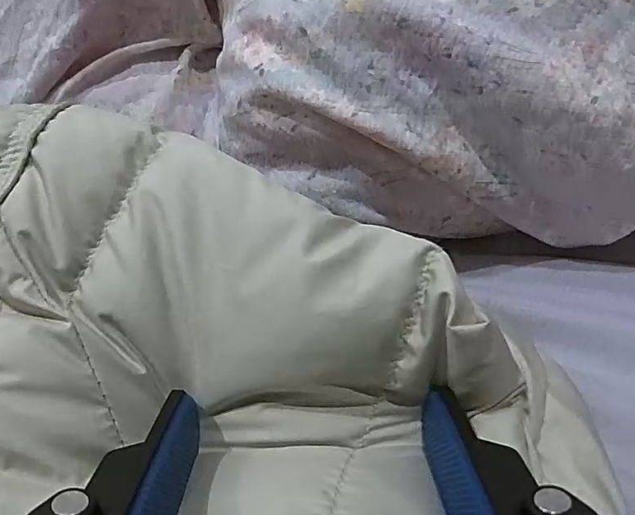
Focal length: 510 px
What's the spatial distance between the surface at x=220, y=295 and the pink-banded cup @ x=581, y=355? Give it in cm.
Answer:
Can't see any pink-banded cup.
